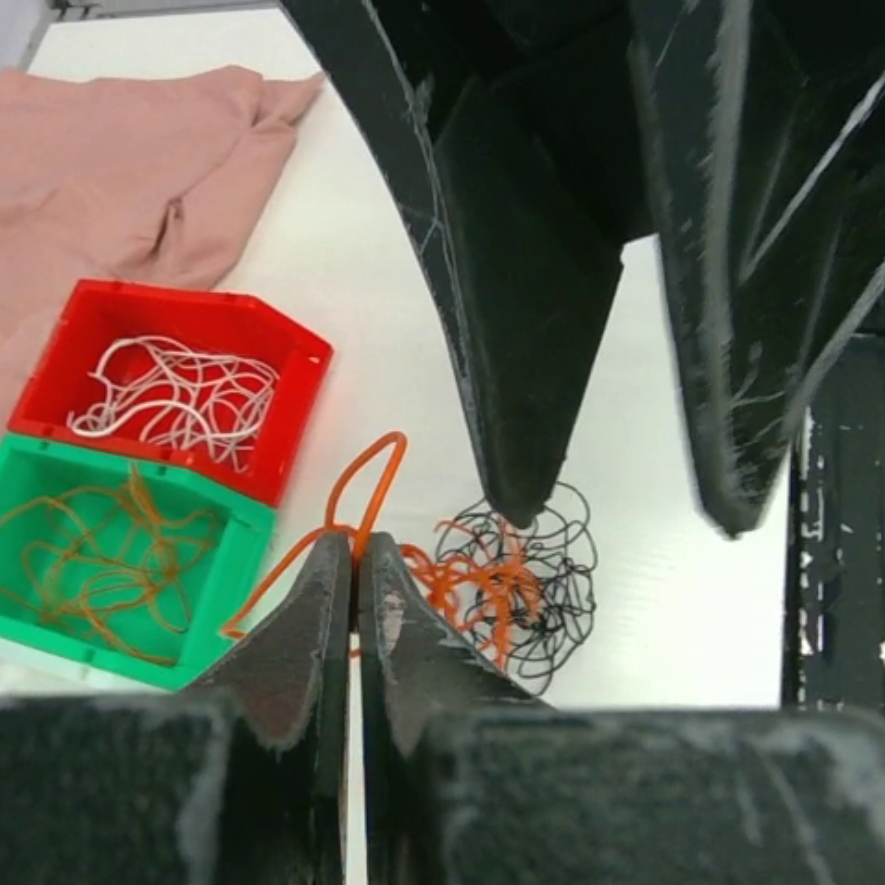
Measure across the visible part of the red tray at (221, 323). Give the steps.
True size ≈ 18.4 cm
Edges: (50, 340), (308, 415)
Apparent size = √((308 − 50)² + (415 − 340)²) = 269 px
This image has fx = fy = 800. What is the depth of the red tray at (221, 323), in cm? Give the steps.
Distance from the camera = focal length × true size ÷ apparent size = 800 × 18.4 ÷ 269 = 54.7 cm
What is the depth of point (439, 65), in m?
0.15
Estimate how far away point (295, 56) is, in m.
0.70
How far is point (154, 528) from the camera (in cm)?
51.7
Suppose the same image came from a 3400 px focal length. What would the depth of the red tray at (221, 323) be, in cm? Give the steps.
Distance from the camera = focal length × true size ÷ apparent size = 3400 × 18.4 ÷ 269 = 232.6 cm
